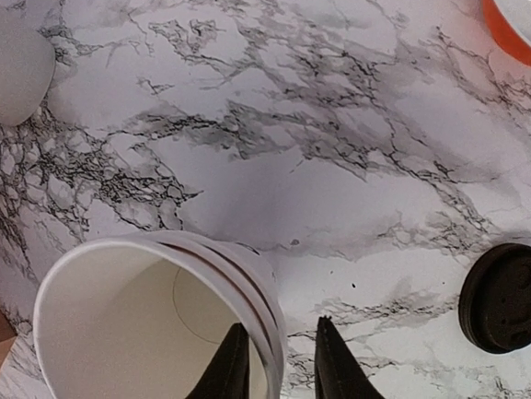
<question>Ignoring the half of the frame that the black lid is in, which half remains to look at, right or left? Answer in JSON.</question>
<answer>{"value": "left"}</answer>
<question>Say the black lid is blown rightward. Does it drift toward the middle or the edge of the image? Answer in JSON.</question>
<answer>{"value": "the edge"}</answer>
